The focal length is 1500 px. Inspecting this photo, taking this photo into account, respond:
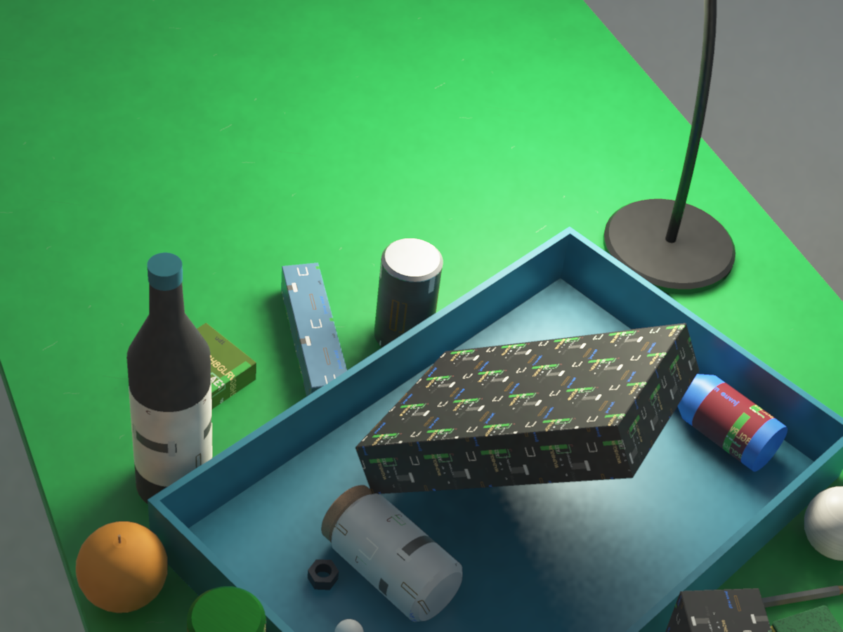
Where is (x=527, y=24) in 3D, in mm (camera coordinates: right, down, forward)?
(150, -415, 2133)

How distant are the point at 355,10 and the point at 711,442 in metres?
0.865

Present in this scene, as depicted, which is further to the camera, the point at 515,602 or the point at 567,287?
the point at 567,287

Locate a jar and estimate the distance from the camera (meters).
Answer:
(392, 553), 1.389 meters

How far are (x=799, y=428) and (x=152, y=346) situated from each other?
695 millimetres

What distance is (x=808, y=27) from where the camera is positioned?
3872 millimetres

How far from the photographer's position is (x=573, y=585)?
1.460 meters

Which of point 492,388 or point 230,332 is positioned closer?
point 492,388

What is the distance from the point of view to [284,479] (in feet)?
4.984

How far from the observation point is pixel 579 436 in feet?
4.299

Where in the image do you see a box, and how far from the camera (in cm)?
(311, 326), 162.4 cm

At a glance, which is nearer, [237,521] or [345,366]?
[237,521]

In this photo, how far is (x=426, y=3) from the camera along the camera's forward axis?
7.043 feet

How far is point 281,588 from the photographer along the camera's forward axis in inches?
56.20

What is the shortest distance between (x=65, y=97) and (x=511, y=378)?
0.789m

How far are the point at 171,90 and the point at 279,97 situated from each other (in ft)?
0.457

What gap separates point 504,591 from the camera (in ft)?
4.748

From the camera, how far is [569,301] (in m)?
1.738

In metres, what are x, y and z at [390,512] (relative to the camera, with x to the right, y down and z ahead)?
(-0.029, 0.186, 1.420)
